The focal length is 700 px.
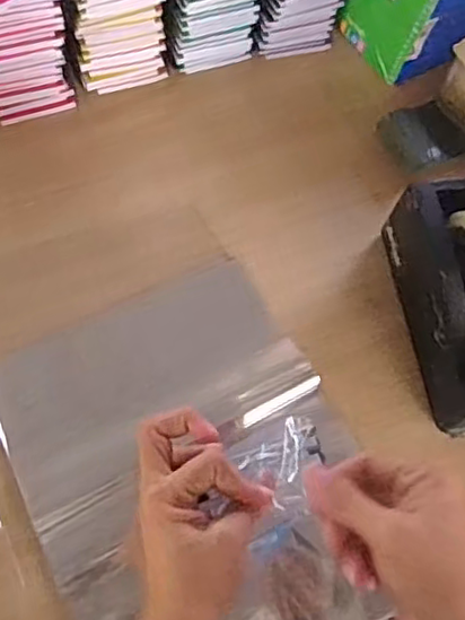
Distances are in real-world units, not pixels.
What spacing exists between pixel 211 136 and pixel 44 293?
24.7 centimetres

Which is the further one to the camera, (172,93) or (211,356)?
(172,93)

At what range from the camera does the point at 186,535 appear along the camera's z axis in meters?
0.421

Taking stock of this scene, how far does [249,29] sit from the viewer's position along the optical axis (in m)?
0.746

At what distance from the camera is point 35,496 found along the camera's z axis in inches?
23.36

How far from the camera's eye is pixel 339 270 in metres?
0.685

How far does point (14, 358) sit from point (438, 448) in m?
0.374

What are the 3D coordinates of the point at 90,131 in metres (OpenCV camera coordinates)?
(-0.156, -0.197, 0.746)

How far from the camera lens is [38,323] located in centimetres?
63.9

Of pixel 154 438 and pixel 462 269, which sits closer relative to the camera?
pixel 154 438

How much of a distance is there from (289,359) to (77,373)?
19.0 centimetres

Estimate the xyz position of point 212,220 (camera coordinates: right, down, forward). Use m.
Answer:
(-0.020, -0.091, 0.696)

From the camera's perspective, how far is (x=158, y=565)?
442 millimetres

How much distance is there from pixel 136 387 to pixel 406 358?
24.9 centimetres

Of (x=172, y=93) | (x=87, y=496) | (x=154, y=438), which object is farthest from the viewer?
(x=172, y=93)

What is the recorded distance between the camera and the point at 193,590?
1.363 feet

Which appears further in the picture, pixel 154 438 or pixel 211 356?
pixel 211 356

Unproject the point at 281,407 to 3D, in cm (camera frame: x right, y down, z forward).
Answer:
(4.2, 8.2, 64.6)

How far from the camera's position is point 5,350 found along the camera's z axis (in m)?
0.621

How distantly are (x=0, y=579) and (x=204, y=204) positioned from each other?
1.214 feet

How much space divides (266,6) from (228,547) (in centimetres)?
55.2

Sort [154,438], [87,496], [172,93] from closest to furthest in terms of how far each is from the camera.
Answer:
[154,438] < [87,496] < [172,93]

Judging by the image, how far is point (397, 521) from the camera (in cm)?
38.8
